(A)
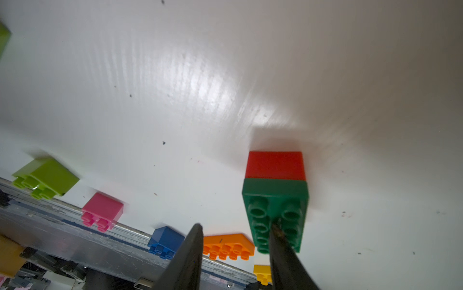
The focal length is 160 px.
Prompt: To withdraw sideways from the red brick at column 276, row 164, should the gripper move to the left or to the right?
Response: Left.

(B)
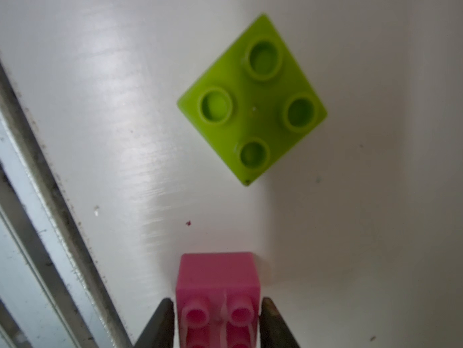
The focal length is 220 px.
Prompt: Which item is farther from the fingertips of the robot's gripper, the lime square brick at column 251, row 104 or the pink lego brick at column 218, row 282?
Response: The lime square brick.

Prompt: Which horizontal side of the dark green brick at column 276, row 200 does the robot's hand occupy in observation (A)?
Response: Left.

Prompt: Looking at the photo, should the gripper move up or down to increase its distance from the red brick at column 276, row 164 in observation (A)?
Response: Down.

